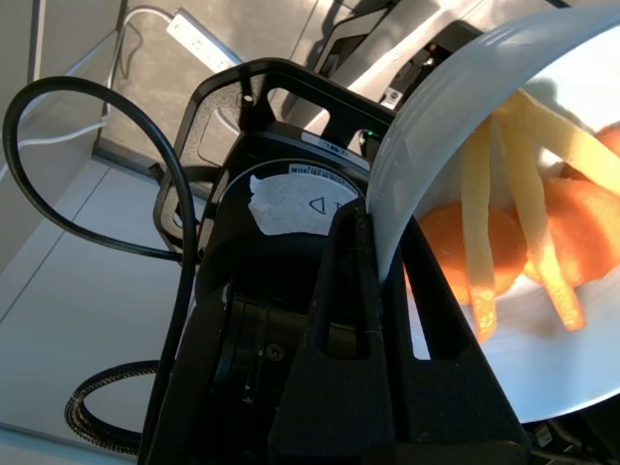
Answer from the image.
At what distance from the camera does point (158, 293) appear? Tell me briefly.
Estimated at 1.102 metres.
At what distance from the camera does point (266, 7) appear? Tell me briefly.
Estimated at 1.057 metres.
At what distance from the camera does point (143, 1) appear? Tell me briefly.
Estimated at 1.083 metres.
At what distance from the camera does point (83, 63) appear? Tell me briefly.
Estimated at 0.923 metres.
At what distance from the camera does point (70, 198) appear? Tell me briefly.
Estimated at 1.165 metres.
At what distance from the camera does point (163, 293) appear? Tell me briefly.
Estimated at 1.106 metres.
